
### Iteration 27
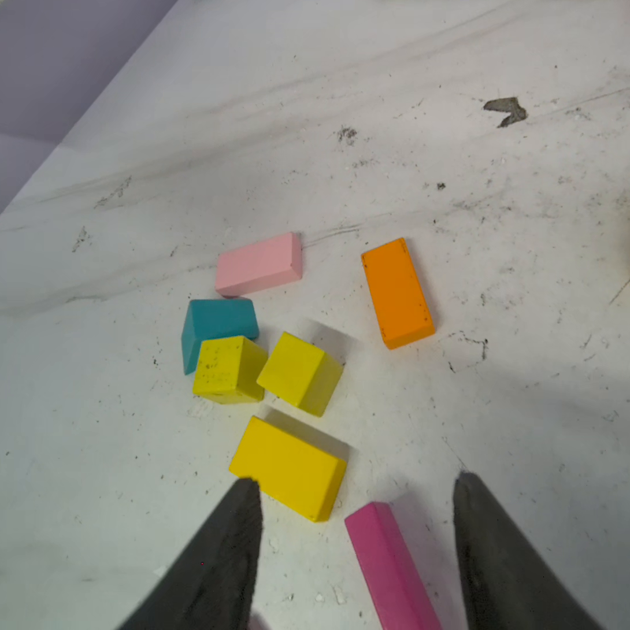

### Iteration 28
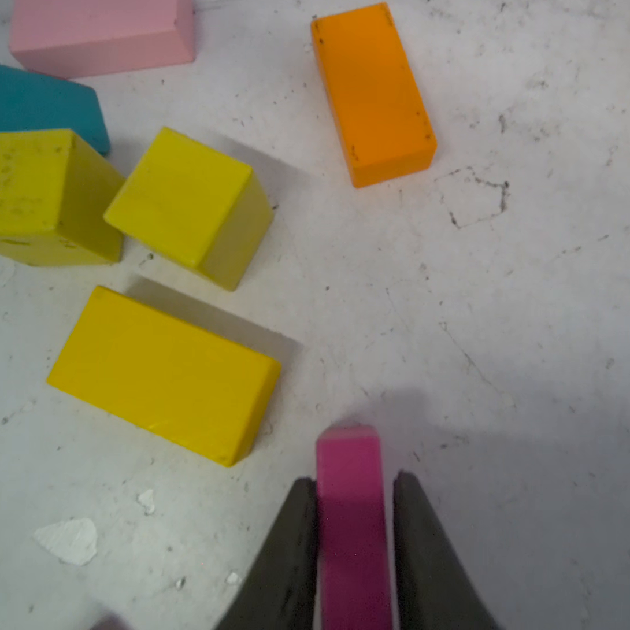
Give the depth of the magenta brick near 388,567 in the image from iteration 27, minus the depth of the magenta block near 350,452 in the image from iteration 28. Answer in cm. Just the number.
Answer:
6.9
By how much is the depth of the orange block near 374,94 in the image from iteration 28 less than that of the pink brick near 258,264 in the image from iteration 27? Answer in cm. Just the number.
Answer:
13.8
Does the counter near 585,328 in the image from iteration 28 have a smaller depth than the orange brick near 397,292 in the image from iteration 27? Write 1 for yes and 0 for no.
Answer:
1
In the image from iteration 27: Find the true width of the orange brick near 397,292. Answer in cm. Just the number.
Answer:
2.8
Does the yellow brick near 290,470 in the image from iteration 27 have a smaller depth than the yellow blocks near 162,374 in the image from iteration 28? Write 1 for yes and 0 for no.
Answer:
0
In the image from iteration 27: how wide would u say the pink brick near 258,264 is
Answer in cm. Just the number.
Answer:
3.2
